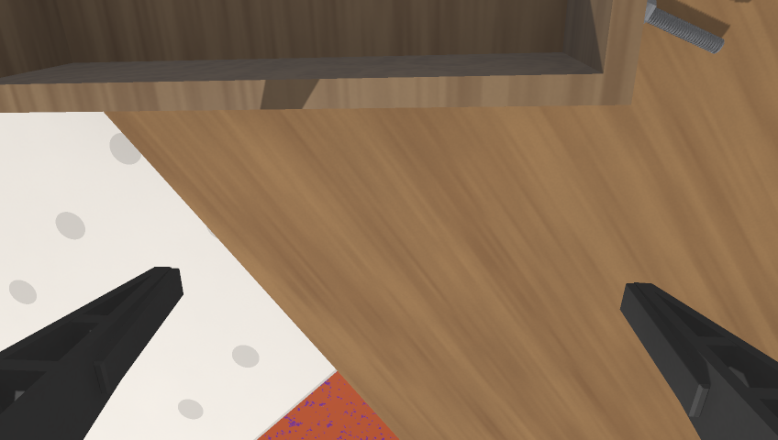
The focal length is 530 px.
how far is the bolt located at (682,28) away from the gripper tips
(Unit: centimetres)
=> Close to 12.1 centimetres.
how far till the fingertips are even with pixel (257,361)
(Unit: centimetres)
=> 8.5 centimetres in the pointing direction.
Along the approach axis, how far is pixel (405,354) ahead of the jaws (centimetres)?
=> 8.0 centimetres in the pointing direction.
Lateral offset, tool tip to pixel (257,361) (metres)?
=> 0.065 metres left, roughly.
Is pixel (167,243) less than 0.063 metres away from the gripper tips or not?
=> No
